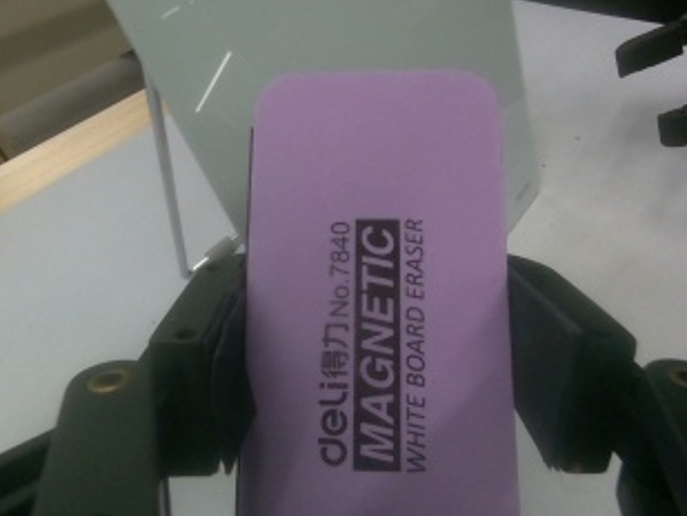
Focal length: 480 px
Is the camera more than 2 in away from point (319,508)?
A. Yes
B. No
A.
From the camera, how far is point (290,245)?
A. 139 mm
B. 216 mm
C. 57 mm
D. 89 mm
D.
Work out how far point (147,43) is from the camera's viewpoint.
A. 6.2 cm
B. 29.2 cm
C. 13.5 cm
C.
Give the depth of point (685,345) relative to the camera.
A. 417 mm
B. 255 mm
B.
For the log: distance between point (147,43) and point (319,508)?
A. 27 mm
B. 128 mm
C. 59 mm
B.
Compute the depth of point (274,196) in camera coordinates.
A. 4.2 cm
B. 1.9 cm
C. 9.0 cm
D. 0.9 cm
C.
